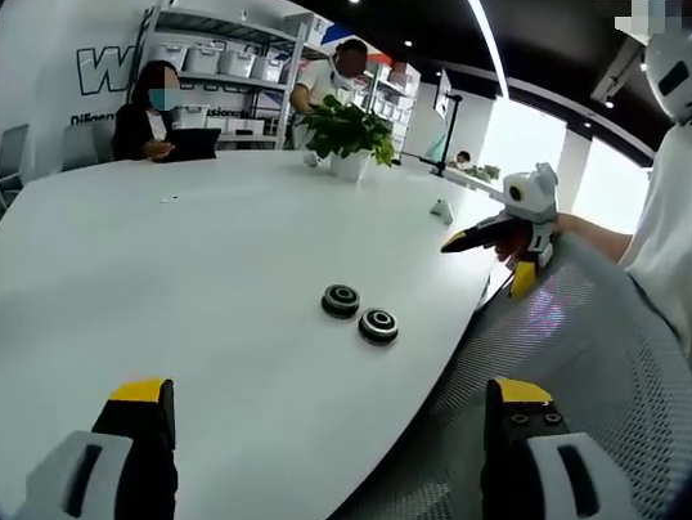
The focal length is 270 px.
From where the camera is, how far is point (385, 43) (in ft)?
11.57

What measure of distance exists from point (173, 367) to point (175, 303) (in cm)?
9.0

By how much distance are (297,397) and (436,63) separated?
5916 millimetres

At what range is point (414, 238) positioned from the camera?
587 millimetres

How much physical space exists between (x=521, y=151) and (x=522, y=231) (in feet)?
17.75

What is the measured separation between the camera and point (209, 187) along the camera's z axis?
62.2 centimetres

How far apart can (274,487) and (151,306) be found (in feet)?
0.73

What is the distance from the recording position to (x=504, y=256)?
375mm

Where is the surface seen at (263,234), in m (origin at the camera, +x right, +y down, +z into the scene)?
(-0.141, -0.043, 0.446)

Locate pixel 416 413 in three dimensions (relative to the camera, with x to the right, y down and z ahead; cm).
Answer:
(6.3, 13.6, 20.8)

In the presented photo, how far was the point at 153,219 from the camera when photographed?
409mm

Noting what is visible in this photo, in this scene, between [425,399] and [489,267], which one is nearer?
[425,399]

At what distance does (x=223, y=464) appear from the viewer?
13.3cm

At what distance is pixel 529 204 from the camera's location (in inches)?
12.07

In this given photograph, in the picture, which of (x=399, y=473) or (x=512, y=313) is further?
(x=512, y=313)

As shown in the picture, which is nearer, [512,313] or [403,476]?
[403,476]

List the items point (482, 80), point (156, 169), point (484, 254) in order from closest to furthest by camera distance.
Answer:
point (484, 254), point (156, 169), point (482, 80)

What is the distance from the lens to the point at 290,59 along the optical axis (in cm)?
217.3

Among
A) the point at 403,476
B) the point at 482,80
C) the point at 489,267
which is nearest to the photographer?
the point at 403,476

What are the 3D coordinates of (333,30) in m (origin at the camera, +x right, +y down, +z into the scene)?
(-0.151, -3.231, 2.826)

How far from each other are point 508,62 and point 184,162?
16.576 ft

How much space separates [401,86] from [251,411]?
16.089 feet

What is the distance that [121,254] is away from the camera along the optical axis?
29.7cm
